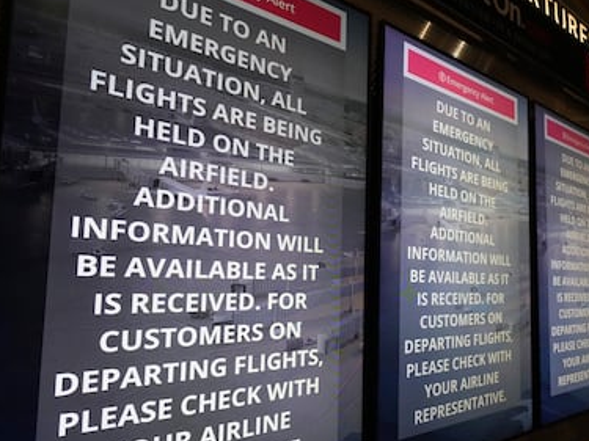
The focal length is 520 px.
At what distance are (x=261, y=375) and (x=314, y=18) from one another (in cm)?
98

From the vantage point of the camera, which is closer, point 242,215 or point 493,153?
point 242,215

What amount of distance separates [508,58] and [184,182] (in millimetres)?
1692

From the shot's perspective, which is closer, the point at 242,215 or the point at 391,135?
the point at 242,215

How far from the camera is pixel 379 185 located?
1.57m

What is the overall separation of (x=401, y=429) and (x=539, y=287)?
3.22 feet

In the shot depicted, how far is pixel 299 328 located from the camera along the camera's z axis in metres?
1.32

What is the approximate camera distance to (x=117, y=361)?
1037mm

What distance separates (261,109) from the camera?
51.7 inches

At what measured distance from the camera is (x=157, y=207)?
1110 mm

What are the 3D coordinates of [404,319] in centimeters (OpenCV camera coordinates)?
(34, 31, 159)

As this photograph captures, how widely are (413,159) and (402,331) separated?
0.56 m

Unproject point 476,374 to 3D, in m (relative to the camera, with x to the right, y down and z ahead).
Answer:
(0.66, 0.55, 1.83)

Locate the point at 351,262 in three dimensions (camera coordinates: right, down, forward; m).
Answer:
(0.16, 0.12, 1.47)

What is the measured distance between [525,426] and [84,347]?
1.78m

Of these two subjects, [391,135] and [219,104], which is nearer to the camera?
[219,104]

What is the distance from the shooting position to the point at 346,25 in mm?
1561

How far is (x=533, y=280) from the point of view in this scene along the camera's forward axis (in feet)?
7.00

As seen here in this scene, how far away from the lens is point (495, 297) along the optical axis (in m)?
1.93

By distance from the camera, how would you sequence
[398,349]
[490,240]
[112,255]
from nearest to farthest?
1. [112,255]
2. [398,349]
3. [490,240]

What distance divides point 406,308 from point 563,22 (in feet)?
6.19

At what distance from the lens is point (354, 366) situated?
57.2 inches

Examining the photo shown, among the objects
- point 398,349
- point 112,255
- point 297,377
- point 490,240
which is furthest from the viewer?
point 490,240
